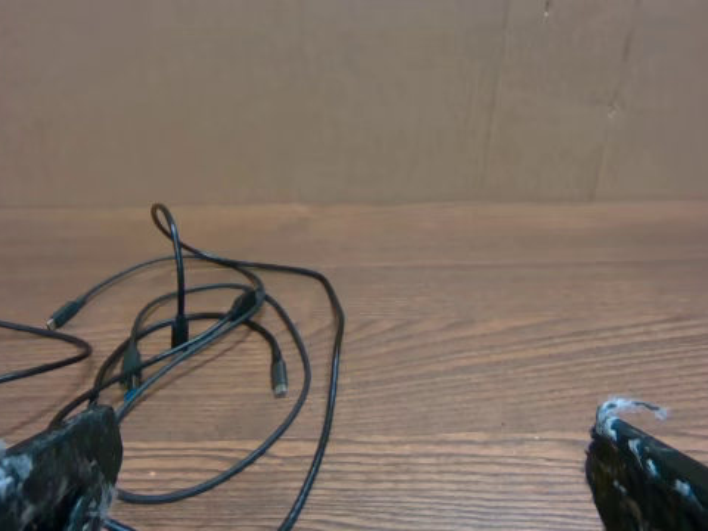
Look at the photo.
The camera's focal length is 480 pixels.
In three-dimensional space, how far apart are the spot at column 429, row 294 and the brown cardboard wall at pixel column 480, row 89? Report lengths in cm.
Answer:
~26.4 centimetres
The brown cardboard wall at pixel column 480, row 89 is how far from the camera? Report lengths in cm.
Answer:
~54.5 centimetres
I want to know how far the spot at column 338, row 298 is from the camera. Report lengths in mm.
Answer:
~434 millimetres
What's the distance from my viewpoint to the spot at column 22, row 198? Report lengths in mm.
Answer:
~621 millimetres
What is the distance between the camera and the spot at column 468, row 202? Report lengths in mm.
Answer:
~615 millimetres
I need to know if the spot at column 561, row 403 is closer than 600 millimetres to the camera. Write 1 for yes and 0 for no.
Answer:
1
